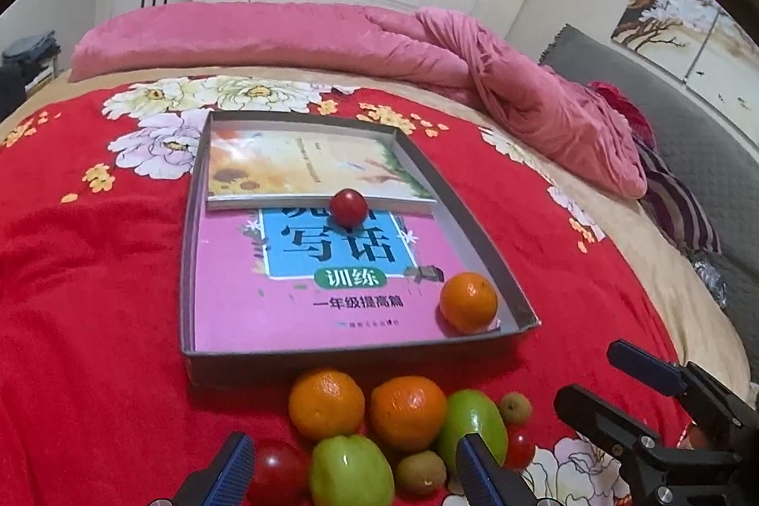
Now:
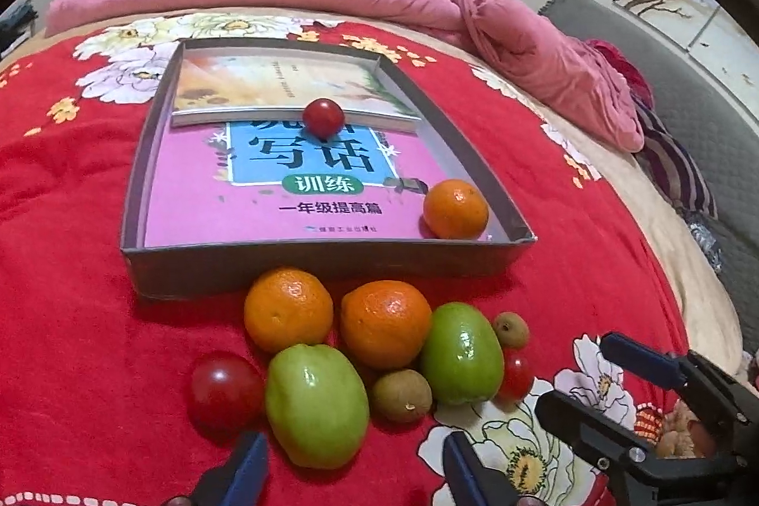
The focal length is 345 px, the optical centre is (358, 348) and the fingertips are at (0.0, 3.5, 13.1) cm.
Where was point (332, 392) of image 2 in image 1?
[365, 473]
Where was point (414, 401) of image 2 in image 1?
[432, 477]
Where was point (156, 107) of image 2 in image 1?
[192, 191]
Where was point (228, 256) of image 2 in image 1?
[276, 361]
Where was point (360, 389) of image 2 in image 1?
[387, 470]
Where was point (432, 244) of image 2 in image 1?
[448, 343]
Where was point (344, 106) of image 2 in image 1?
[366, 193]
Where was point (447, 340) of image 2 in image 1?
[460, 424]
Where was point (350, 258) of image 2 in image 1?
[378, 357]
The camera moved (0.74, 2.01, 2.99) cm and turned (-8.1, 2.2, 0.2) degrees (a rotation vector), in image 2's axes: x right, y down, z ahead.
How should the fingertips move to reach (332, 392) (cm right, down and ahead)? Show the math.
Same point in image 1: (365, 473)
Lens distortion: too large to triangulate
Estimated depth ~ 12.5 cm
Right of the camera = (x - centre x) * depth / focal length = (332 - 358) * 12.5 / 345 = -0.9 cm
Down from the camera = (y - centre y) * depth / focal length = (392 - 348) * 12.5 / 345 = 1.6 cm
Offset = (right, down, depth) - fingertips = (-0.9, 1.6, 12.5) - (0.0, 3.5, 13.1) = (-0.9, -1.9, -0.6) cm
Is that point where the fingertips would close? no
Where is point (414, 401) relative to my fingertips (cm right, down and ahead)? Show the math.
Same point in image 1: (432, 477)
Lens distortion: too large to triangulate
Estimated depth ~ 14.8 cm
Right of the camera = (x - centre x) * depth / focal length = (414 - 358) * 14.8 / 345 = 2.4 cm
Down from the camera = (y - centre y) * depth / focal length = (401 - 348) * 14.8 / 345 = 2.3 cm
Offset = (right, down, depth) - fingertips = (2.4, 2.3, 14.8) - (0.0, 3.5, 13.1) = (2.4, -1.2, 1.7) cm
Is that point where the fingertips would close? no
